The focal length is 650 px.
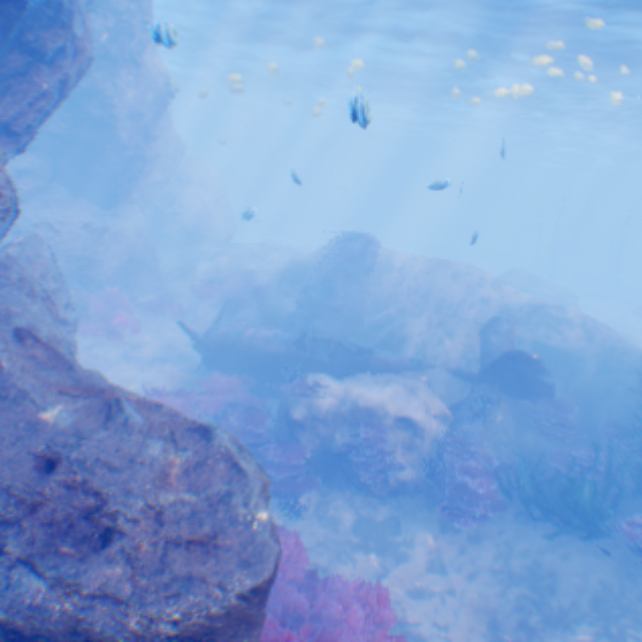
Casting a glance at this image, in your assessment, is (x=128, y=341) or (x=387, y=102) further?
(x=387, y=102)

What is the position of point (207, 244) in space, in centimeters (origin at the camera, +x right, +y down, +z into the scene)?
(-576, -430, 3521)

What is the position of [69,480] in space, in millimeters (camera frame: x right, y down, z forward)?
(-2216, 1375, 6644)

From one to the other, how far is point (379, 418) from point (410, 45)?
20.0 metres

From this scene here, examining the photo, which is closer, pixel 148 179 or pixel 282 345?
pixel 282 345

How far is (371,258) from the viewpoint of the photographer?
23.8m

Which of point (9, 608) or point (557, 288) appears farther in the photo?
point (557, 288)

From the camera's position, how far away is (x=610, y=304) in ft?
145

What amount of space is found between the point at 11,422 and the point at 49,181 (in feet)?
67.8

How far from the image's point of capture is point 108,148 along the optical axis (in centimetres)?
2541

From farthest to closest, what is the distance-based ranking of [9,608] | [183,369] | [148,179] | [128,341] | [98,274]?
1. [148,179]
2. [98,274]
3. [128,341]
4. [183,369]
5. [9,608]

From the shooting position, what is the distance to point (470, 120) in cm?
5113

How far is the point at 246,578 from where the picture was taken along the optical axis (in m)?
6.55

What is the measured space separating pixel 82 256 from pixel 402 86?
24424mm

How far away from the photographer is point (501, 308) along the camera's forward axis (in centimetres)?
2254

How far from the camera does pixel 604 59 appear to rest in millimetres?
25340

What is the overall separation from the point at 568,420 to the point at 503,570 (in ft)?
17.8

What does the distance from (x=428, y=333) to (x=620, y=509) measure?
6.89 metres

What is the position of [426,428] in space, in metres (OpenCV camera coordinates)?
(2.67, 2.52, 16.26)

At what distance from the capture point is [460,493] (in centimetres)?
1424

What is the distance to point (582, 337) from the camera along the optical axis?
19791mm

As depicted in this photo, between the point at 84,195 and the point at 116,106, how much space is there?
15.9ft

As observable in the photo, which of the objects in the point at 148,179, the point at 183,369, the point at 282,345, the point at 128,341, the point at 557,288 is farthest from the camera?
the point at 557,288
